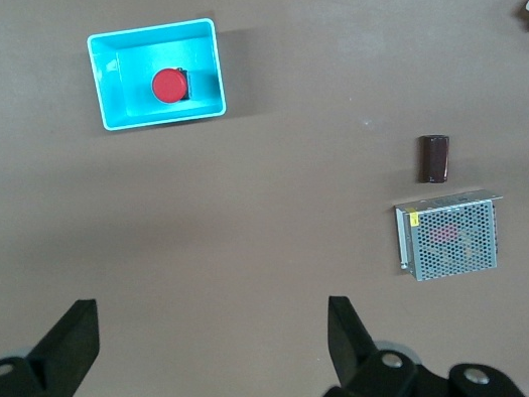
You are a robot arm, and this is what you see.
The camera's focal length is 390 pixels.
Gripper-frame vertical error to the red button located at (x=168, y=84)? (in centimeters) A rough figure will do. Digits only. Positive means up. 12
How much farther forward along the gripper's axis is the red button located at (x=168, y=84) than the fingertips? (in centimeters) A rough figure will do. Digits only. 29
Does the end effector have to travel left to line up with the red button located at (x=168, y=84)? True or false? True.
